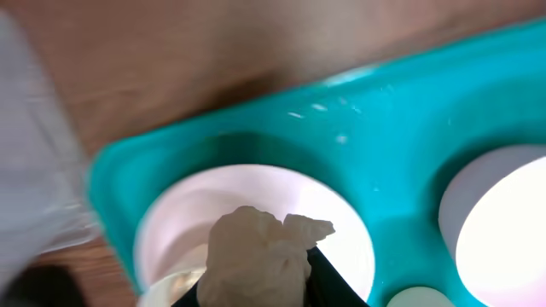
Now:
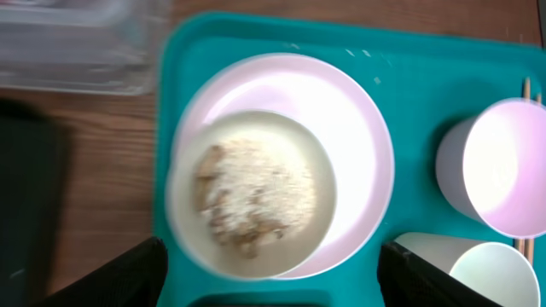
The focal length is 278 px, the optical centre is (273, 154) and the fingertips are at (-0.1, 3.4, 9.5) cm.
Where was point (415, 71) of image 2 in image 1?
[397, 105]
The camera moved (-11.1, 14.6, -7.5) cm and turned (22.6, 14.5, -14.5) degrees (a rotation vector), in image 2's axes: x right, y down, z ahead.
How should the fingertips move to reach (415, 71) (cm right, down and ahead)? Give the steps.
Match in image 1: (397, 105)
Lens distortion: small
Without the rotation = (397, 105) rotated by (-22.6, -14.5, 14.5) degrees = (316, 238)
Shift in y = 238 - 71 = 167 px
Pixels from centre = 238 - 154 = 84 px
Depth = (focal length * move down - pixels from centre * move ahead) / shift = (278 * 14.6 - 84 * (-7.5)) / 167 = (4058.8 - (-630)) / 167 = 4688.8 / 167 = 28.1 cm
Right of the camera = (x - centre x) * depth / focal length = (415 - 273) * 28.1 / 278 = 14.4 cm
Down from the camera = (y - centre y) * depth / focal length = (71 - 154) * 28.1 / 278 = -8.4 cm
From the fingertips = (right, down, depth) - fingertips = (14.4, -8.4, 28.1) - (-0.1, 3.4, 9.5) = (14.5, -11.8, 18.6) cm
Between the fingers? no
